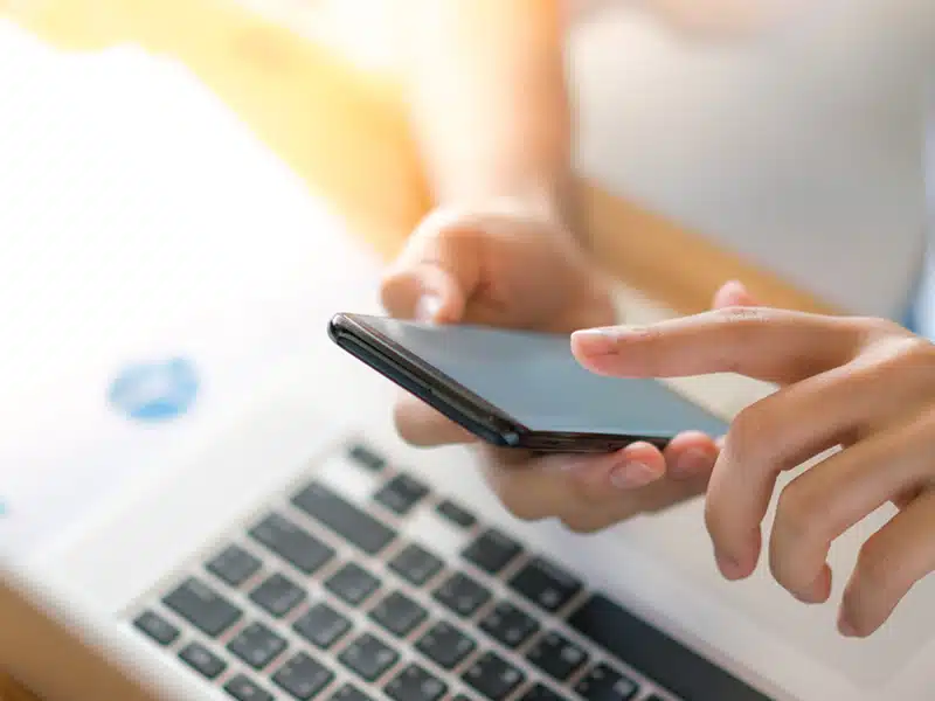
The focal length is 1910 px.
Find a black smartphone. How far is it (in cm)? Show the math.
Location: (518, 384)
Edges: (329, 332), (721, 434)
Size in pixels = sqrt((721 - 329)^2 + (434 - 332)^2) = 405 px
True size ≈ 12.7 cm
Distance from the camera = focal length * true size / size in pixels = 1910 * 12.7 / 405 = 59.9 cm
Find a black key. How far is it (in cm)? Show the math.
Location: (344, 518)
Edges: (299, 492), (387, 545)
Size in pixels = sqrt((387 - 299)^2 + (545 - 492)^2) = 103 px
True size ≈ 3.4 cm
Distance from the camera = focal length * true size / size in pixels = 1910 * 3.4 / 103 = 63.0 cm
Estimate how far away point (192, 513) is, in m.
0.649
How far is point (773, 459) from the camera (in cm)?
56.4
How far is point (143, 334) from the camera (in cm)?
73.6
